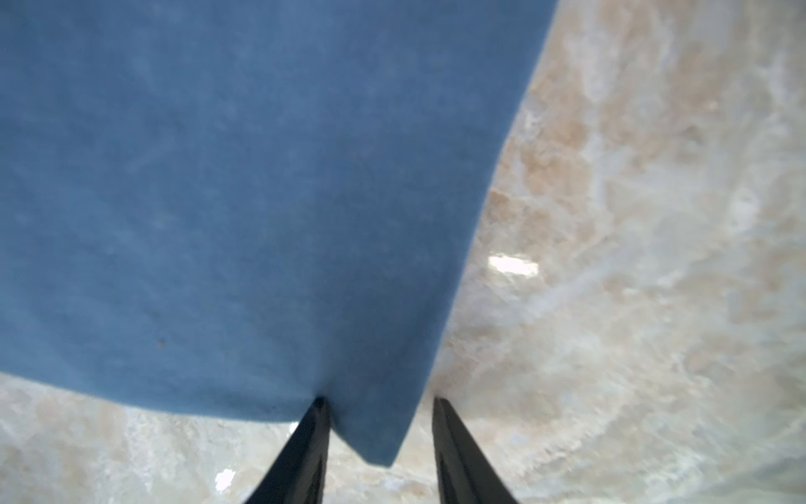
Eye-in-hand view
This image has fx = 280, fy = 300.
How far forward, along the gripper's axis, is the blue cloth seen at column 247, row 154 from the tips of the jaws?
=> I'd say 1.0cm.
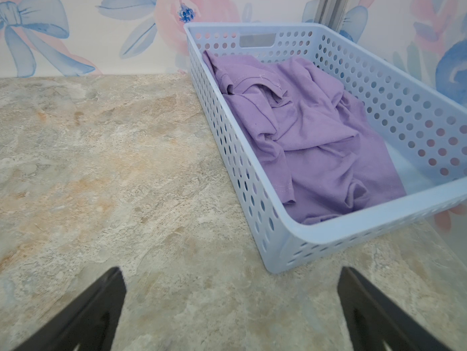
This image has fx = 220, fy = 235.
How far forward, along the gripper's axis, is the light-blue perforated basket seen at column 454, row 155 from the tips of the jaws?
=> I'd say 15.5cm.
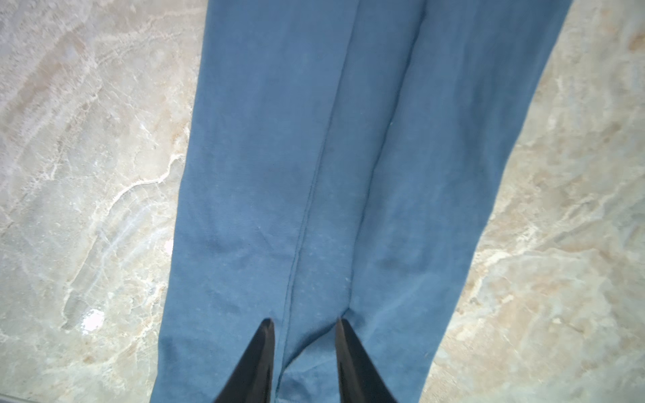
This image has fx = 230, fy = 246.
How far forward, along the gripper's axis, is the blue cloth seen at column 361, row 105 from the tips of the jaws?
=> I'd say 12.0cm.
